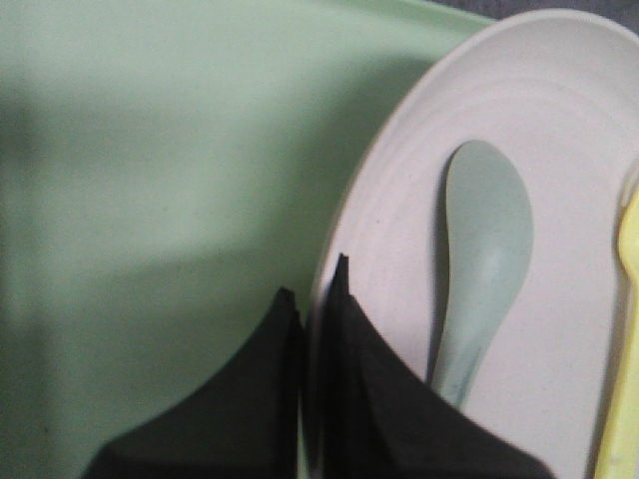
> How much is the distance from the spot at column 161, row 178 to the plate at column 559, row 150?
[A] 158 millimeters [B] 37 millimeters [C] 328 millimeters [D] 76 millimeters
[A] 158 millimeters
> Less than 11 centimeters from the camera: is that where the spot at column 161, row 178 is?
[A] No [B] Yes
[A] No
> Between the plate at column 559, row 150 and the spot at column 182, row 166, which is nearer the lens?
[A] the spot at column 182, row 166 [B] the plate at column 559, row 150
[A] the spot at column 182, row 166
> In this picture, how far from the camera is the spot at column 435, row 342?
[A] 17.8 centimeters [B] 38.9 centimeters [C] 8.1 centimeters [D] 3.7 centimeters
[A] 17.8 centimeters
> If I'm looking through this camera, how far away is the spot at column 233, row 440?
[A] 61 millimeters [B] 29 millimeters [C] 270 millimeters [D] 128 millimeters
[A] 61 millimeters
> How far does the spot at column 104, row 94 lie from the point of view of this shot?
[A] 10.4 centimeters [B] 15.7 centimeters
[B] 15.7 centimeters
